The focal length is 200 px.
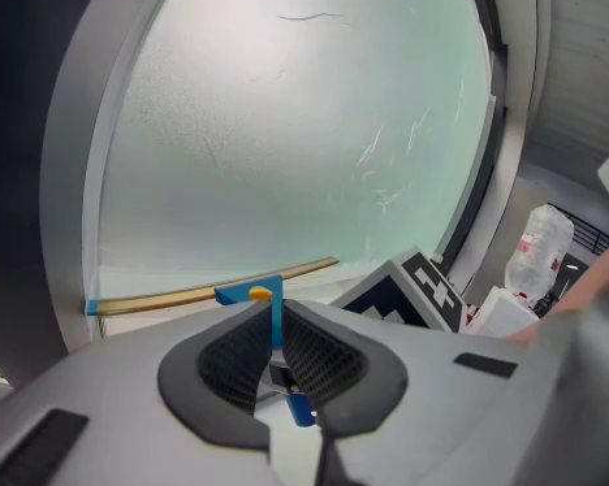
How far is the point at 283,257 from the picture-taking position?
1.030 feet

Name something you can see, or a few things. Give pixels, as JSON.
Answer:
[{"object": "plastic bottle", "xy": [540, 251]}, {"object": "squeegee", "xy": [258, 295]}]

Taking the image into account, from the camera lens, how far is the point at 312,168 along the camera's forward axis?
0.255 m

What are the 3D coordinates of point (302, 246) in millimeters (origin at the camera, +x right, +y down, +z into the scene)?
(-3, 6, 328)

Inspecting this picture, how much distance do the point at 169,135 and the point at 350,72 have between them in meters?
0.246

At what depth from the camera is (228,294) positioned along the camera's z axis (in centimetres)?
19.4

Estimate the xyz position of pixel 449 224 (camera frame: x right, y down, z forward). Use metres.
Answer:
(0.977, -0.091, 1.197)

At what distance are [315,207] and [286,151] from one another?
0.345 ft

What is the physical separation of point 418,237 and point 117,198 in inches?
35.94

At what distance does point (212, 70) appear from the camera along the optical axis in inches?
4.76

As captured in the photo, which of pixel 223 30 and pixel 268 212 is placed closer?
pixel 223 30

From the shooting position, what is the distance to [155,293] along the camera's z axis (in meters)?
0.205

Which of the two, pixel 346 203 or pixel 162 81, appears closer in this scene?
pixel 162 81

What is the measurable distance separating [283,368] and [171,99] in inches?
9.84

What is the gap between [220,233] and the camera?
222mm

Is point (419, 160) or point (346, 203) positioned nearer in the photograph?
point (346, 203)

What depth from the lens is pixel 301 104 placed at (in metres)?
0.193

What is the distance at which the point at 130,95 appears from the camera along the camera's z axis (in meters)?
0.092
